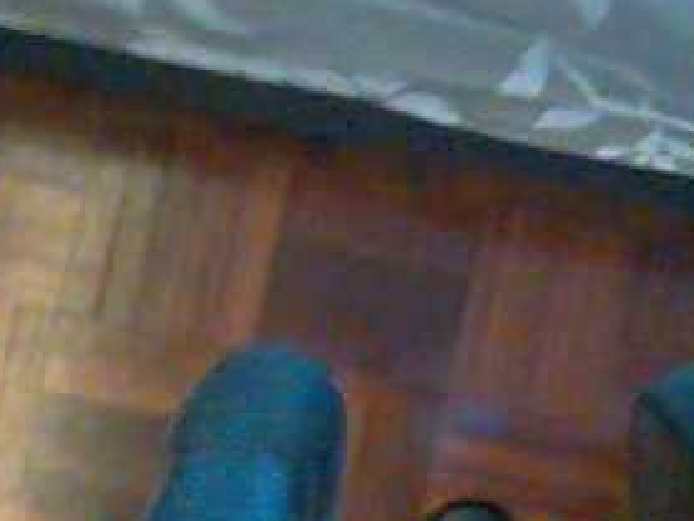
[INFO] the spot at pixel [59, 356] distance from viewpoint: 664 mm.
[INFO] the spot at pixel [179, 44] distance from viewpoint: 453 mm.
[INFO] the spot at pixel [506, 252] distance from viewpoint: 658 mm.
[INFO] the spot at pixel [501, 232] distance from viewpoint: 658 mm.
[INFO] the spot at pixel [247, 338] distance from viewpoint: 666 mm.
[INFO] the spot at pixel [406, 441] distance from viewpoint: 658 mm.
